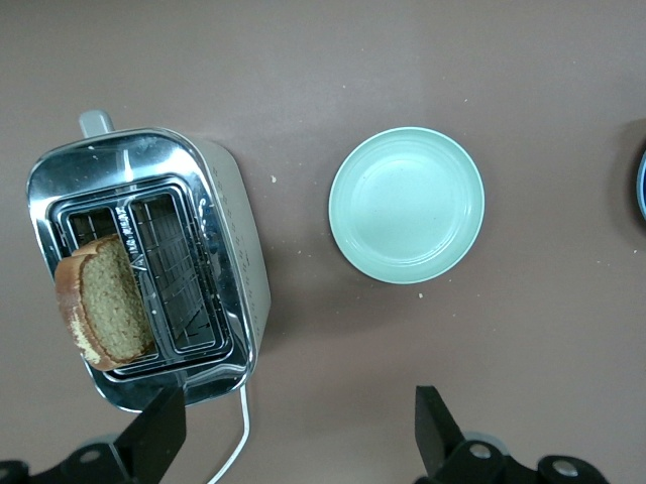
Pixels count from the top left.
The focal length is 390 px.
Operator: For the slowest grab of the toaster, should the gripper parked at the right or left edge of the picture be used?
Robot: right
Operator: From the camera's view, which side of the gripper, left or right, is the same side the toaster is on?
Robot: left
